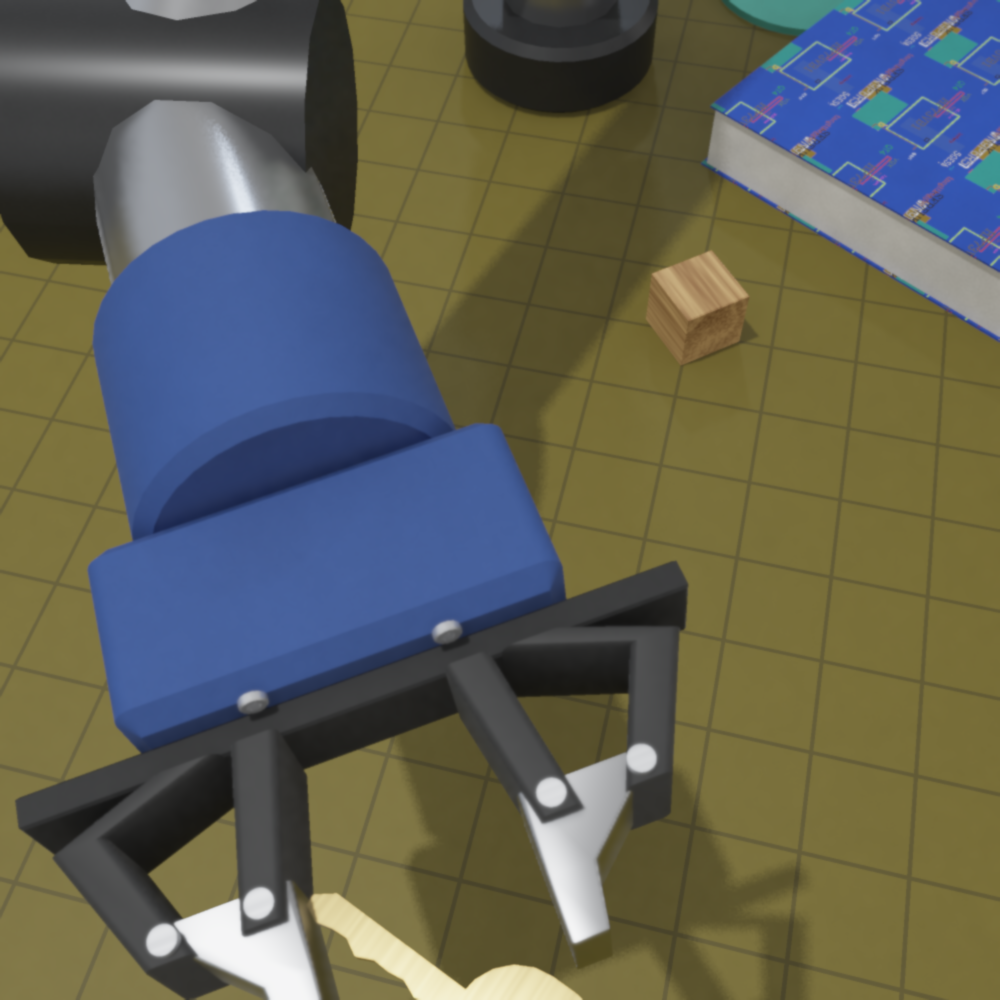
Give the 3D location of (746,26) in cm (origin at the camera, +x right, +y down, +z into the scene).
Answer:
(12.1, -23.2, 58.9)

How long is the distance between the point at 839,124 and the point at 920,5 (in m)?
0.093

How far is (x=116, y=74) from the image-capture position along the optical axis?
26.8 cm

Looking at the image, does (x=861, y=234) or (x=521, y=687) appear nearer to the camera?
(x=521, y=687)

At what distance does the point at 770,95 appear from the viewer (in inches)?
20.20

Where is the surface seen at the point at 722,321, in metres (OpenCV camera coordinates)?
(0.086, -0.069, 0.464)

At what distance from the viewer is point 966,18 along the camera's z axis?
53.9 centimetres

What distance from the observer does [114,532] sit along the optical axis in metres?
0.438

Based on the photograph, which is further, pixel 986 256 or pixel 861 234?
pixel 861 234

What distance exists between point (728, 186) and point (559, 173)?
0.075m

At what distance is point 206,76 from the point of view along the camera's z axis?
0.267m

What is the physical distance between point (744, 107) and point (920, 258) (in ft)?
0.323

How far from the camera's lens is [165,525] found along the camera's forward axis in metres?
0.218

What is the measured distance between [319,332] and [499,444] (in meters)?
0.039

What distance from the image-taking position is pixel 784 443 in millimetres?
454

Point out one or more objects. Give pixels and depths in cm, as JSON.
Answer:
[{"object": "block", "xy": [696, 307], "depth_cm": 45.6}]

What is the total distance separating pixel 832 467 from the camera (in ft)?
1.471

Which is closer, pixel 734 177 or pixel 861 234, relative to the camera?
pixel 861 234
